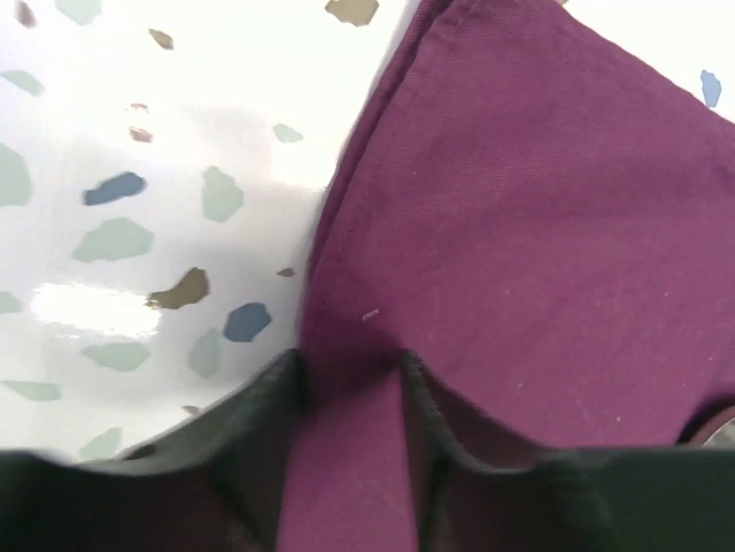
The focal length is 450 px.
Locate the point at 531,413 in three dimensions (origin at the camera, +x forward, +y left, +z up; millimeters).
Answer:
(185, -65, -55)

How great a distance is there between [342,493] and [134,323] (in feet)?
0.310

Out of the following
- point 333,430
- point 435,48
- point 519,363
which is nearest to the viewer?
point 435,48

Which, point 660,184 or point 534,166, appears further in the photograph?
point 660,184

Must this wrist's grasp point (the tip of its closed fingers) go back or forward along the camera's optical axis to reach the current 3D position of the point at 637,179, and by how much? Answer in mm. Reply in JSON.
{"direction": "forward", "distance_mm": 20}

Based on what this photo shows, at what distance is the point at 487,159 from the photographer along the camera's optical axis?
145 mm

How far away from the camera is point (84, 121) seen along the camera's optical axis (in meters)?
0.114

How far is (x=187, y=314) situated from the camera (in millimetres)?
136

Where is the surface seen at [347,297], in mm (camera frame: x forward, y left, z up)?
(142, 9, -6)

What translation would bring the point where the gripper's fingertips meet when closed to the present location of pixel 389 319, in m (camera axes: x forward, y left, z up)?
(0.001, -0.013, 0.011)

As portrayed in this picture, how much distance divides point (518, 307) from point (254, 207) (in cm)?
9.9

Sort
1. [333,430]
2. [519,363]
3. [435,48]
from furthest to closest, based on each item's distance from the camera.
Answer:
[519,363]
[333,430]
[435,48]

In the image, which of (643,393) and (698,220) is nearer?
(698,220)

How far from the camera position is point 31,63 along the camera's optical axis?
10.8cm

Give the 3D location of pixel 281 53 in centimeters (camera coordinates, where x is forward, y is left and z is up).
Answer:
(12.2, 2.5, 6.2)

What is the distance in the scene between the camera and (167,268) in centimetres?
13.0

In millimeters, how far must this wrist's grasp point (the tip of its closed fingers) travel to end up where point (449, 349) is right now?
37

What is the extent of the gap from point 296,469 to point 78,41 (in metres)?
0.140

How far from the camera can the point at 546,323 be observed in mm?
172

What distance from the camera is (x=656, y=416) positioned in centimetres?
21.1

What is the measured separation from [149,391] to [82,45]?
98 millimetres

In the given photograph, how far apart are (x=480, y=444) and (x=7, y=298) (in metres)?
0.128

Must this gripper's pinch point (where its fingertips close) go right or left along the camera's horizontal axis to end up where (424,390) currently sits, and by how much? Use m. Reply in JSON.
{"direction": "right", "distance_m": 0.020}

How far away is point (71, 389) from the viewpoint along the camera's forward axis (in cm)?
13.2

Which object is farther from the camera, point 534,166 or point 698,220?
point 698,220

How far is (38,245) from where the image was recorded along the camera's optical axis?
0.119 m

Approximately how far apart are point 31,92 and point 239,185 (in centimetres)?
5.3
